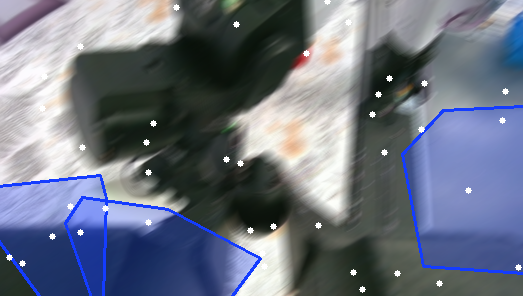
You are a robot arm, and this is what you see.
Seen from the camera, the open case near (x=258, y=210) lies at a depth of 0.102 m.
